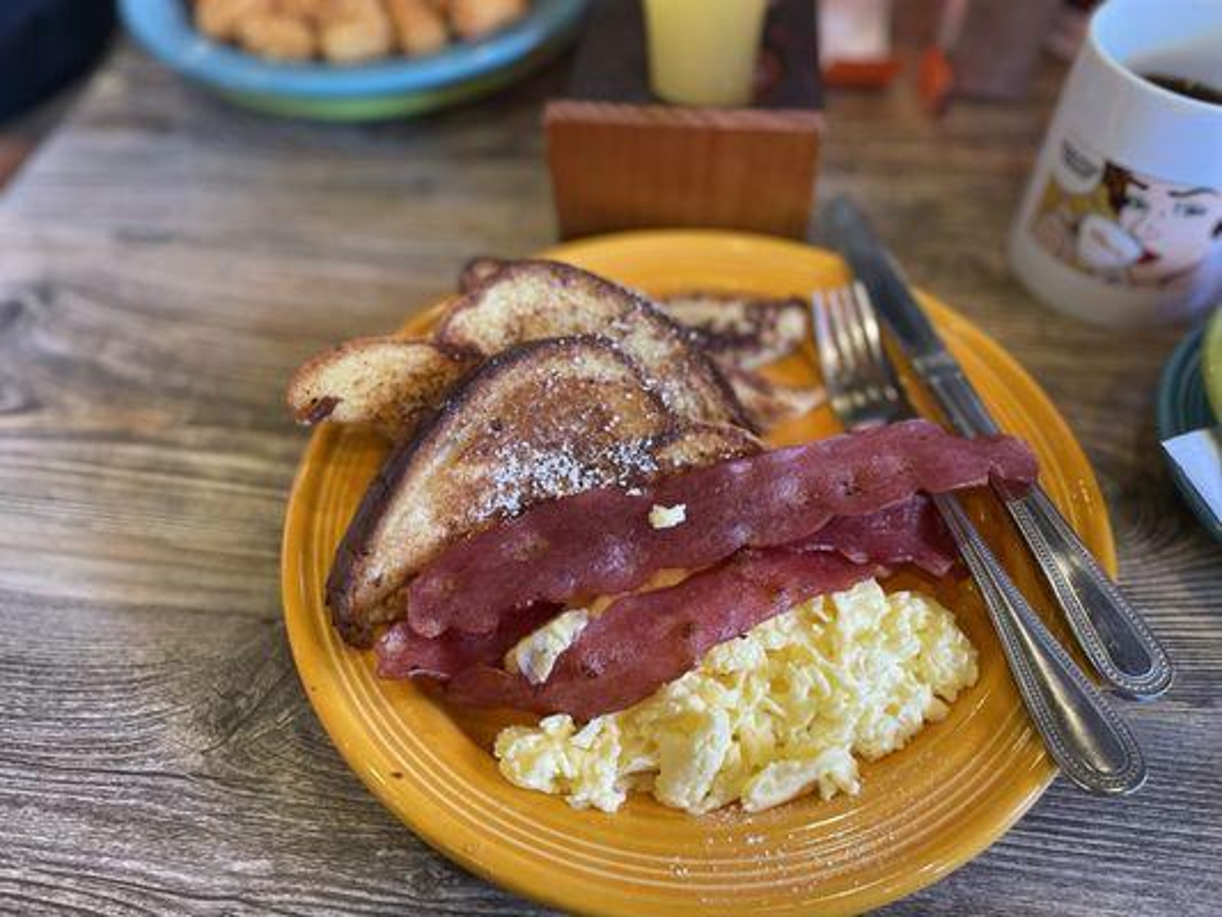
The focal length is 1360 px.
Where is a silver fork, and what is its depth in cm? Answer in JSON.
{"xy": [1009, 610], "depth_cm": 39.3}
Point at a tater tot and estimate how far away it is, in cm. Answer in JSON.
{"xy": [278, 37], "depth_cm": 59.3}
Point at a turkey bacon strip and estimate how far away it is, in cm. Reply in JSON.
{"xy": [709, 521], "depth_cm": 39.9}
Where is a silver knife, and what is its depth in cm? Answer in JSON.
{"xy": [1032, 510], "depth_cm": 41.4}
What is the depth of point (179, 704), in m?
0.42
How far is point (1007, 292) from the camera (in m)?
0.53
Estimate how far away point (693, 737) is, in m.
0.37
